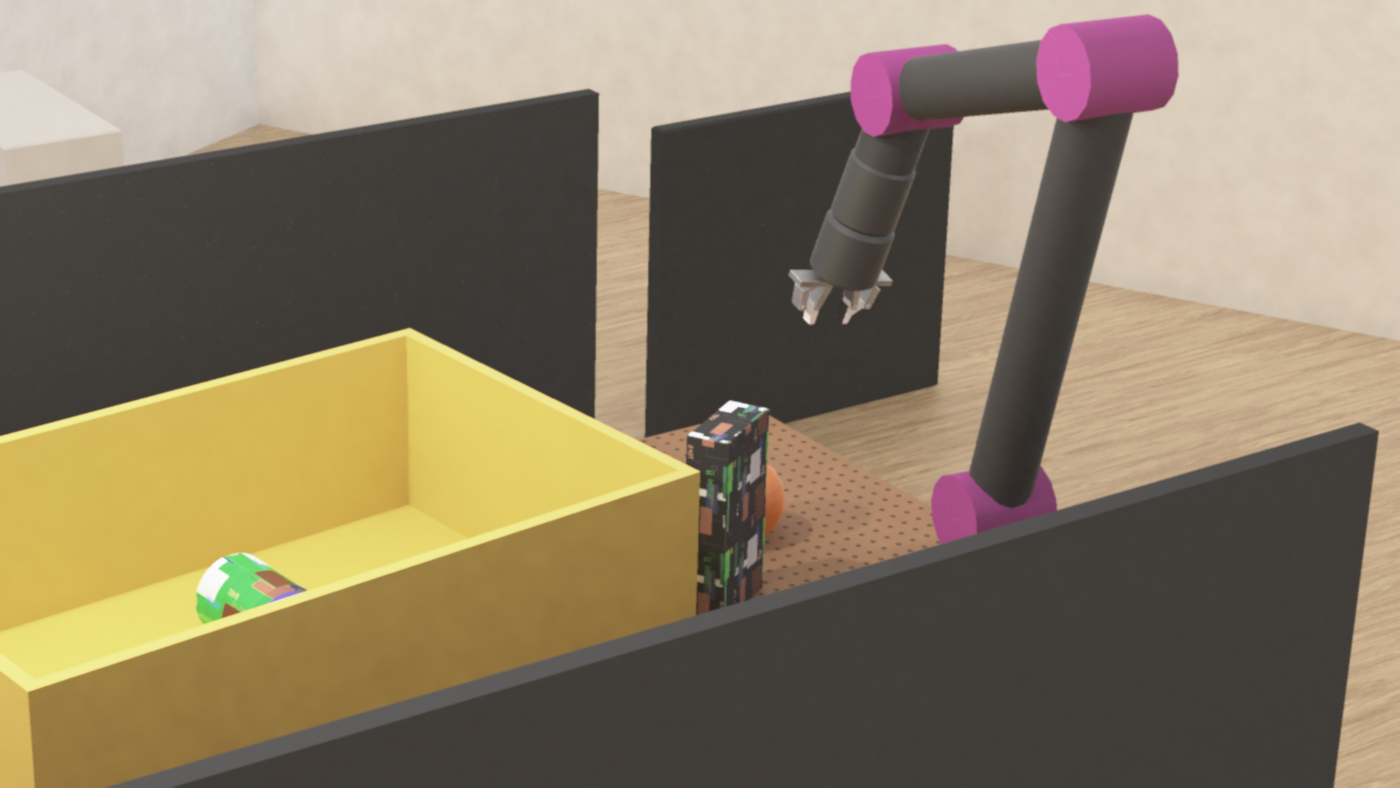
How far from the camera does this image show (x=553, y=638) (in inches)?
88.19

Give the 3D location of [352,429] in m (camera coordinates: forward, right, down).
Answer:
(2.545, -0.310, 0.032)

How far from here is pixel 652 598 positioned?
2.30 meters

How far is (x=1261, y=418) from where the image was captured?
509.1 cm

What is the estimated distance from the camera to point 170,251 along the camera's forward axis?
2776 mm

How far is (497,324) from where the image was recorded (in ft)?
9.95

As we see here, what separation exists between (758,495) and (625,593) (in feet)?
0.66

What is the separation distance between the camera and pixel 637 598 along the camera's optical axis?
2.29m

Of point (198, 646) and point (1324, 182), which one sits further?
point (1324, 182)

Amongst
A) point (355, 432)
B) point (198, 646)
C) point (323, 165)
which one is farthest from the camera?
point (323, 165)

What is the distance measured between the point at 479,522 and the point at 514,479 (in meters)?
0.08

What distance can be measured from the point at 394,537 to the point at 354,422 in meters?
0.11

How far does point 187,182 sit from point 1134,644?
112.3cm

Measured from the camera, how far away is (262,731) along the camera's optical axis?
2072 mm

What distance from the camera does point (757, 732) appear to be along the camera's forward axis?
1.90 m

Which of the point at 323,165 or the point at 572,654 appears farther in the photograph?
the point at 323,165

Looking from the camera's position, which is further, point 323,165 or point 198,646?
point 323,165

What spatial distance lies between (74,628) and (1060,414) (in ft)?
9.69

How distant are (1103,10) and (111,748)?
152.15 inches

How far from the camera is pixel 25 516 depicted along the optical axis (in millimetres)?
2345

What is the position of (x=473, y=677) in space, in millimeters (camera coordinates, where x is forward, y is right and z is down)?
(2195, -174, 218)

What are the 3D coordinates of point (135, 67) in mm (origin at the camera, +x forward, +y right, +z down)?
(6117, -1211, -700)

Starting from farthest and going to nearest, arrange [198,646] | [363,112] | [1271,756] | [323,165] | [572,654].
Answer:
[363,112]
[323,165]
[1271,756]
[198,646]
[572,654]
